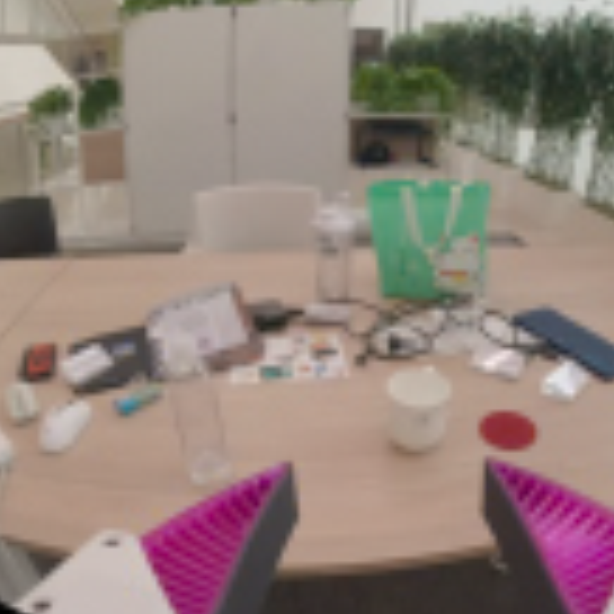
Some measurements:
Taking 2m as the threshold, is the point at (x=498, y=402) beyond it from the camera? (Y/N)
N.
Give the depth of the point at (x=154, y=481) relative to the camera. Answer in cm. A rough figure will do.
63
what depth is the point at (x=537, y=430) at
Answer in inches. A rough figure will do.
27
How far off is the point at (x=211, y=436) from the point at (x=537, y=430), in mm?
478
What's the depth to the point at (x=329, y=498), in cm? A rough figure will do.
60
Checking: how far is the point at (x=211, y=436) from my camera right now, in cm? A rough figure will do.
59
